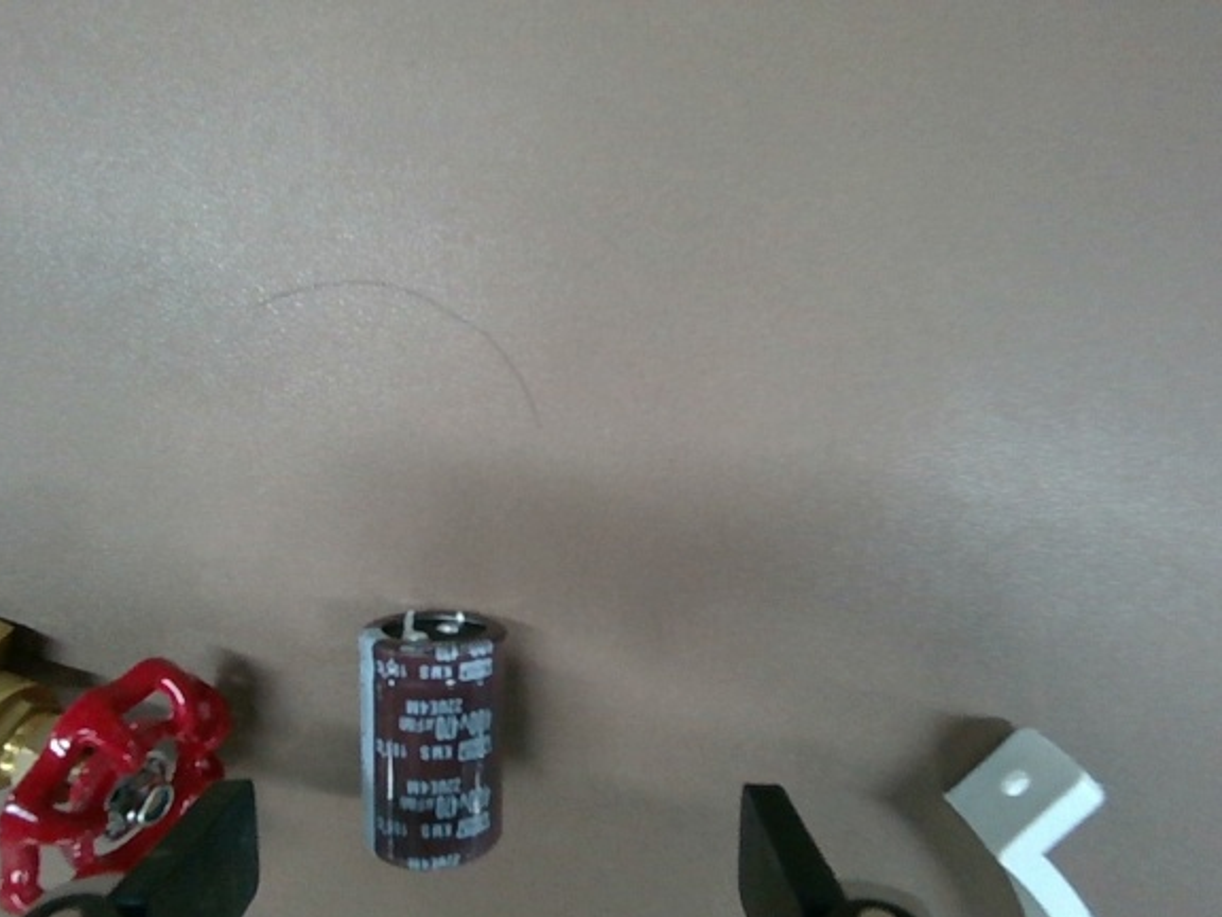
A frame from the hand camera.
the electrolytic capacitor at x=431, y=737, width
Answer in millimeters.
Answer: 27 millimeters.
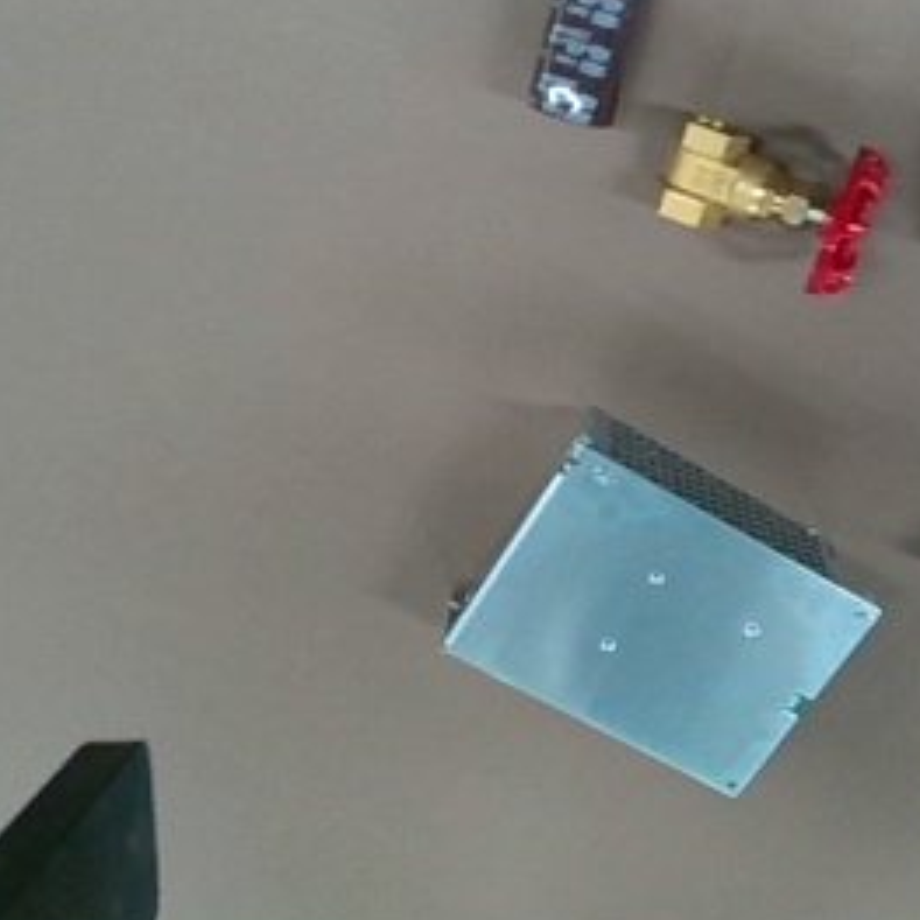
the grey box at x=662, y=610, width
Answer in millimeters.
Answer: 132 millimeters.
